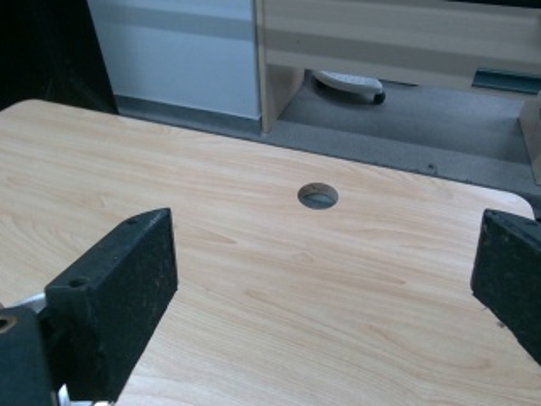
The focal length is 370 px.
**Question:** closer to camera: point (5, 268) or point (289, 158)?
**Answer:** point (5, 268)

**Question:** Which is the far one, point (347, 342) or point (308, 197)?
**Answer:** point (308, 197)

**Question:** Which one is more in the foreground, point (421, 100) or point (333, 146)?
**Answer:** point (333, 146)

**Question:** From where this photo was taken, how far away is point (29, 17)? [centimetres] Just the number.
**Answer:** 130.3

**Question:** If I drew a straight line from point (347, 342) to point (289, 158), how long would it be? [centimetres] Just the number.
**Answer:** 27.4

